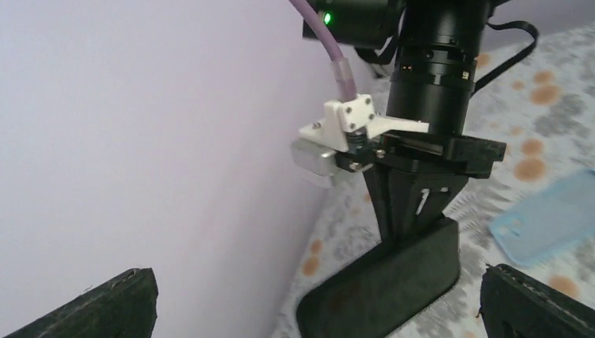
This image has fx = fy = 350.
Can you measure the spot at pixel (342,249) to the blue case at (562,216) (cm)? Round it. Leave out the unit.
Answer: 35
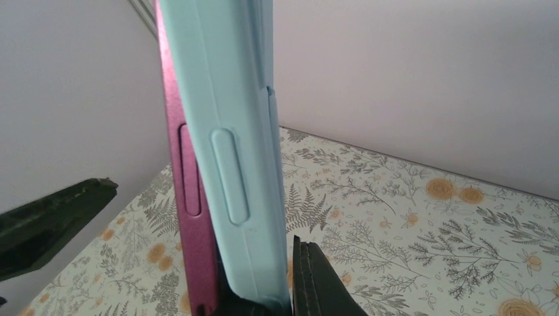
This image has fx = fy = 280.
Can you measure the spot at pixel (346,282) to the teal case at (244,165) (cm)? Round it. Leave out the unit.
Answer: 40
